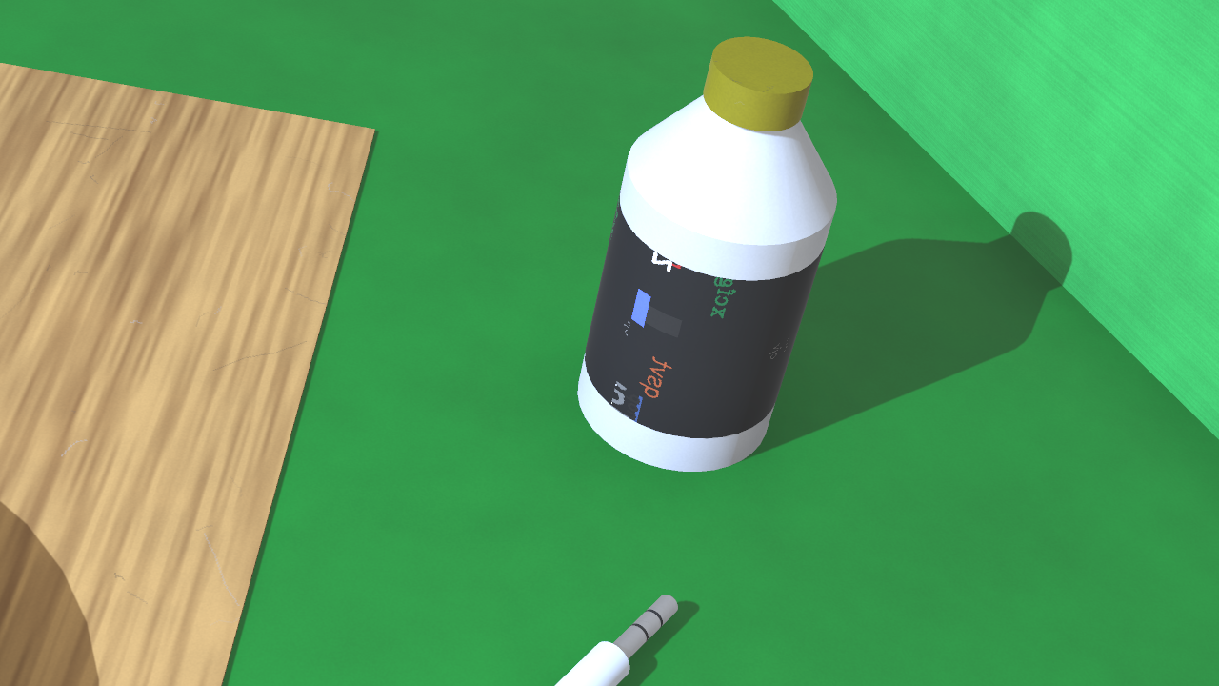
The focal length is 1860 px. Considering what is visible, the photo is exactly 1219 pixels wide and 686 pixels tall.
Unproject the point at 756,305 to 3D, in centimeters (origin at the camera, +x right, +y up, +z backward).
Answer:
(4.4, 1.1, -55.8)

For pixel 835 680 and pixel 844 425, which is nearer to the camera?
pixel 835 680

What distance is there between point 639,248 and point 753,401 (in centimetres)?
6.7

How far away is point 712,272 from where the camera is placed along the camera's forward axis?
549 mm

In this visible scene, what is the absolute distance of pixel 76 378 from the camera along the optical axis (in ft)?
1.91

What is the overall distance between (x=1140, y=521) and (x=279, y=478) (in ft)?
0.93

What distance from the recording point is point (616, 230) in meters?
0.57

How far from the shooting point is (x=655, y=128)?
0.57 meters

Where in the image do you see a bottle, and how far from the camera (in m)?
[709,267], 0.548 m

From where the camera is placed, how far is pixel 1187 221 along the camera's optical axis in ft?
2.15

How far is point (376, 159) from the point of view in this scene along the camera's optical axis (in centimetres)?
70.1

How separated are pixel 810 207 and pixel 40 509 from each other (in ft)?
0.79

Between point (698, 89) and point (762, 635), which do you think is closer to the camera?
point (762, 635)

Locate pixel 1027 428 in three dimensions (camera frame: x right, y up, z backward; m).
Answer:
(0.145, -0.030, -0.648)

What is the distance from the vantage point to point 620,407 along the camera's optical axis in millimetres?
593

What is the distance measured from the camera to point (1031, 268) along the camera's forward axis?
72.2 centimetres

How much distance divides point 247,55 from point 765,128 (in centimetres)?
28.2

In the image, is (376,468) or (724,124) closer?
(724,124)
